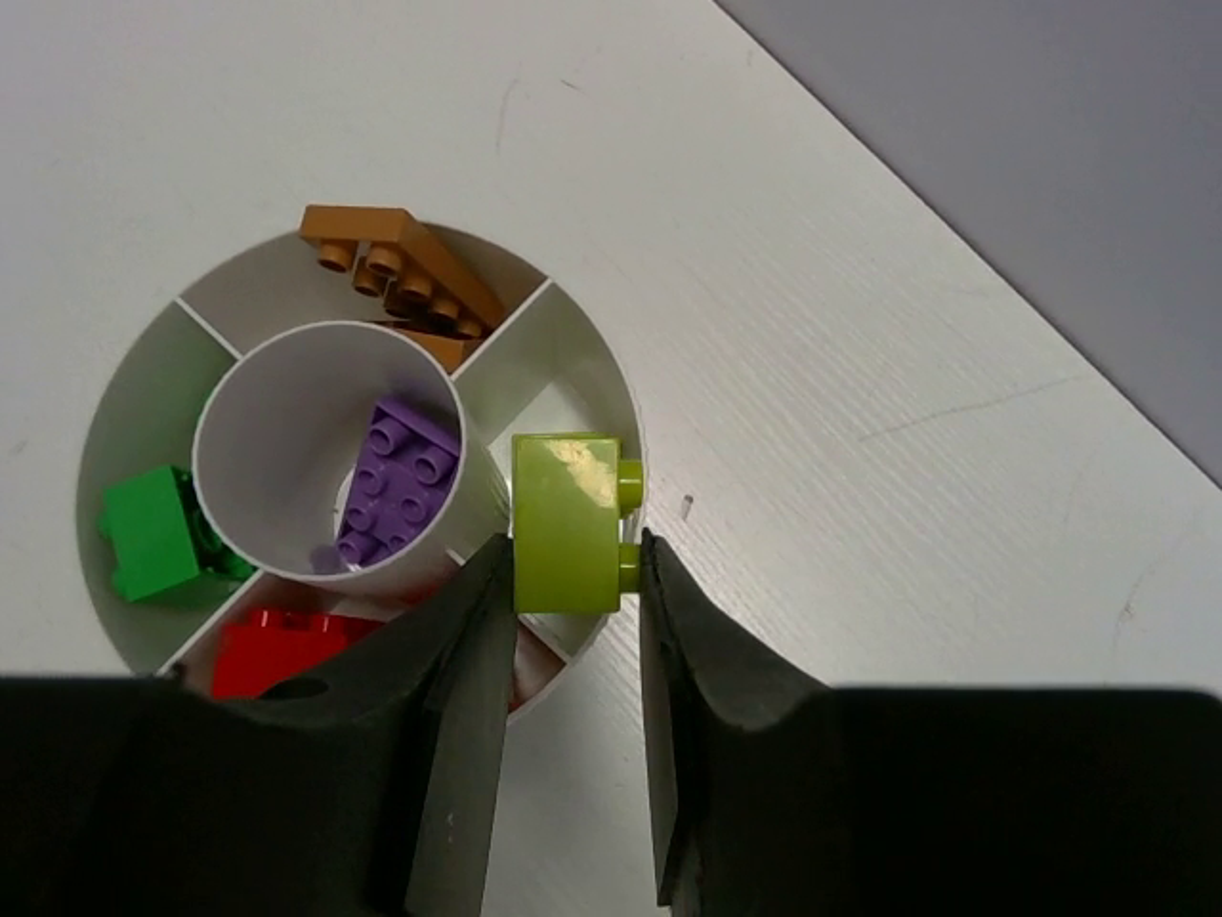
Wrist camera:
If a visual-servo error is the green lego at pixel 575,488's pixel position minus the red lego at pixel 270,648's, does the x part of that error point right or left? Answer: right
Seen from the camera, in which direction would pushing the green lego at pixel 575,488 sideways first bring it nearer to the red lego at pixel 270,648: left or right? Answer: left
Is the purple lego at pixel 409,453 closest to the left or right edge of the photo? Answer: left
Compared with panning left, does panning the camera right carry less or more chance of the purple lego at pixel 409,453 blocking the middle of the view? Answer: less
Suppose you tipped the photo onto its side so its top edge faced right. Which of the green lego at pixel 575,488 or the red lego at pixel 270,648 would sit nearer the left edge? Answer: the red lego
